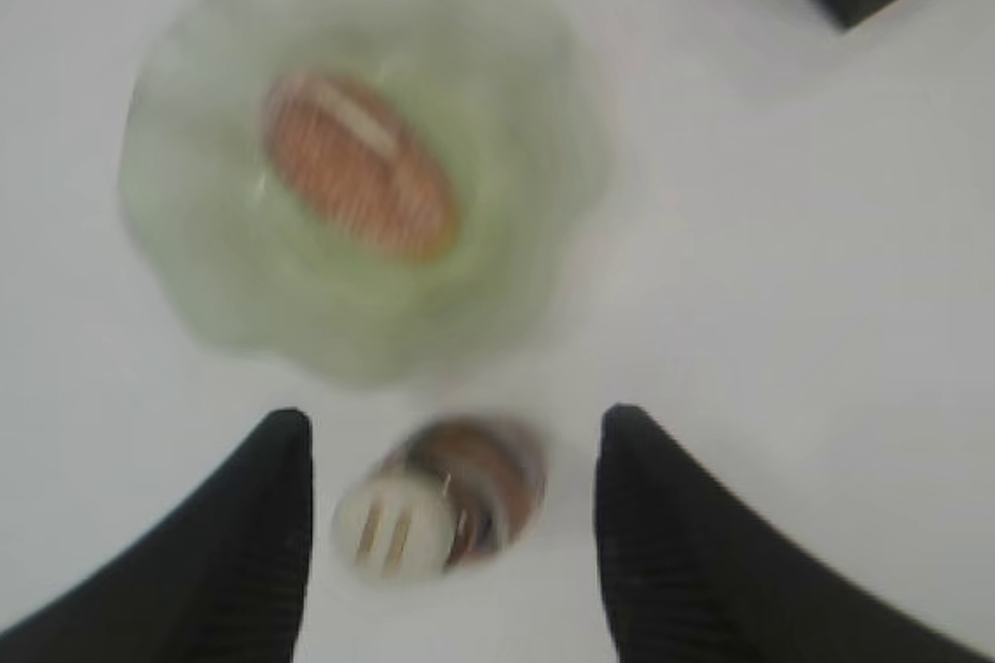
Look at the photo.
Centering the claw on the coffee located at <440, 517> means moving it 0 centimeters left and 8 centimeters down.
The gap between the jaw tips and the plate located at <212, 292> is about 29 centimeters.
Depth-wise, along the approach, the coffee located at <440, 517> lies in front of the fingers by 9 centimeters.
